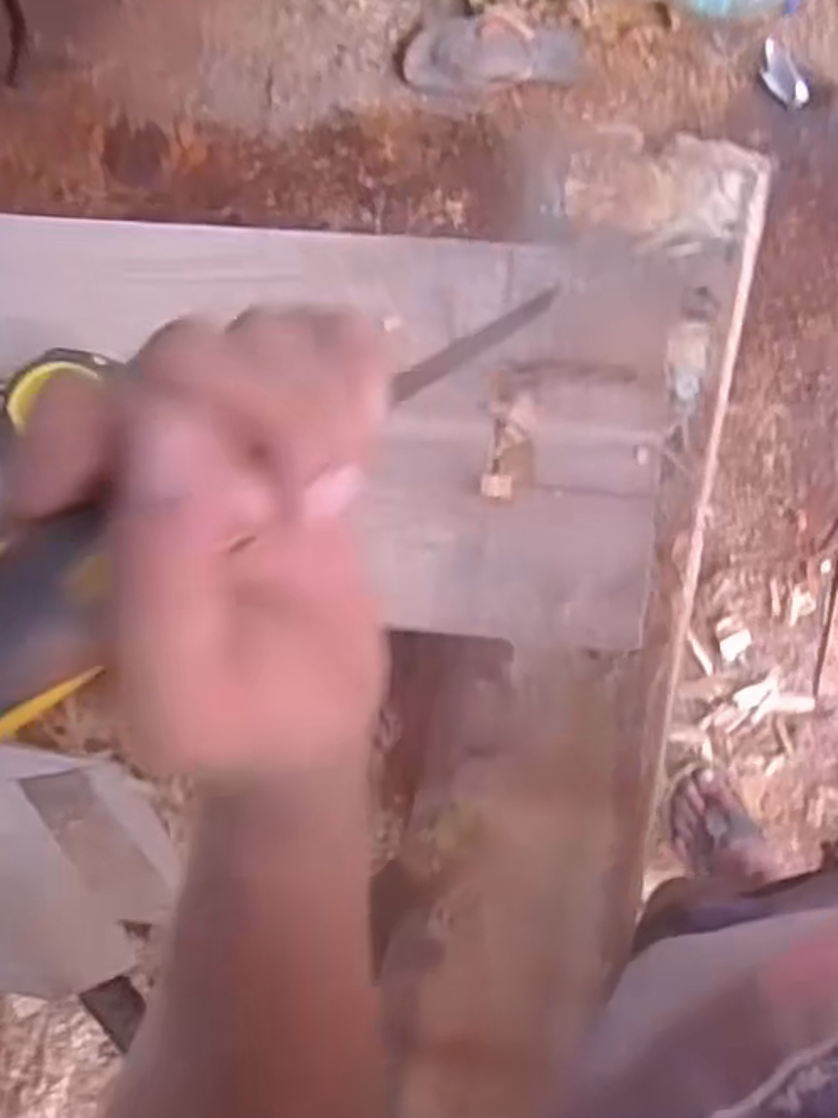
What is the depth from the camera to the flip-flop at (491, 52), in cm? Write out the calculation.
Edge pixels: (400, 63), (580, 42)
Actual size across the view ≈ 24.0 cm
Apparent size = √((580 - 400)² + (63 - 42)²) = 181 px
Focal length ≈ 1000 px
Depth = focal length · actual size / apparent size = 1000 · 24.0 / 181 = 132.6 cm
